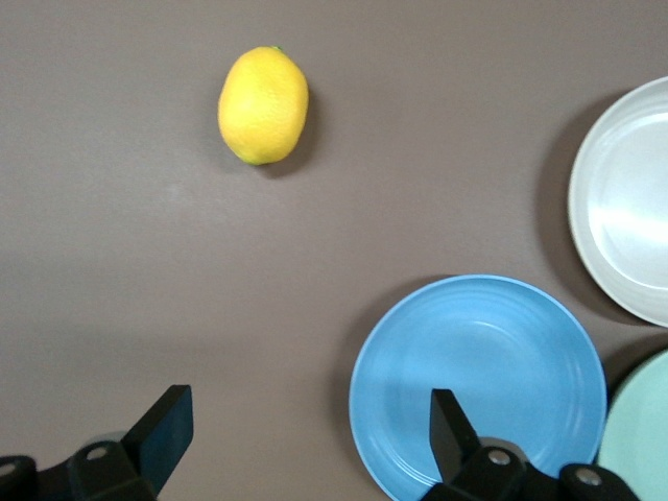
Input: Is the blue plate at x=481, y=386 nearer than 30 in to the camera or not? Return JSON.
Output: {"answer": true}
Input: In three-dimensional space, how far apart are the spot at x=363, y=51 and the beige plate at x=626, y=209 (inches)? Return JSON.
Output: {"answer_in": 9.8}
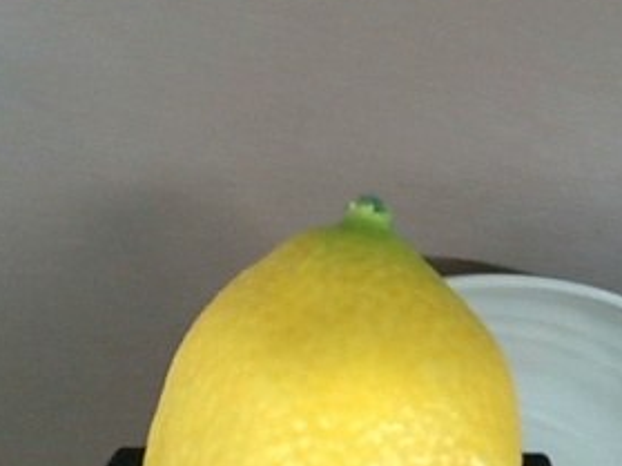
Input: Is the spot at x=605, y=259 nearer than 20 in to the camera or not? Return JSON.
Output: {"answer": true}
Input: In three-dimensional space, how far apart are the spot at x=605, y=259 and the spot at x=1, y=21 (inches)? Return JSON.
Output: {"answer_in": 6.8}
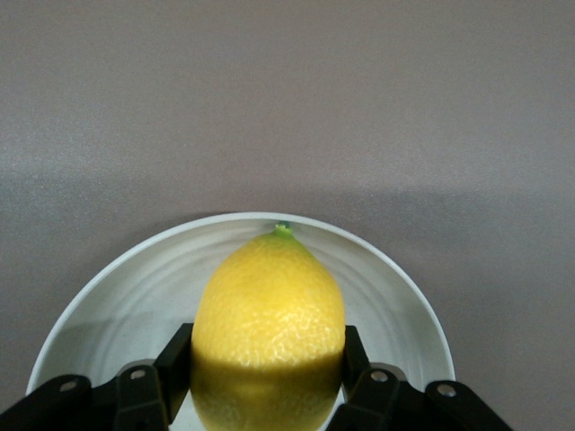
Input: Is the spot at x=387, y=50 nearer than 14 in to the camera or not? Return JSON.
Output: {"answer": true}
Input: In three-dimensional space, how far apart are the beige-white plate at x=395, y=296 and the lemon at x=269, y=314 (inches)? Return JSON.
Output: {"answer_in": 3.0}
